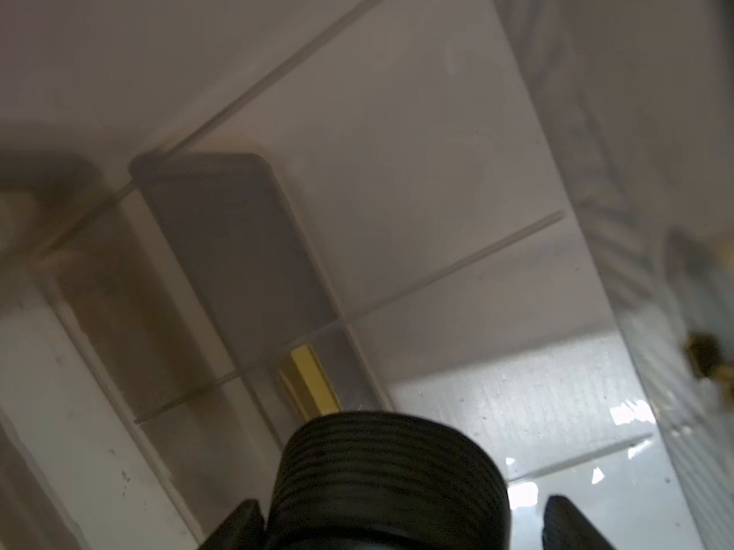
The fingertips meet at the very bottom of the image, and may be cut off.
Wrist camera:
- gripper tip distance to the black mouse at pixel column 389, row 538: 2.5 cm
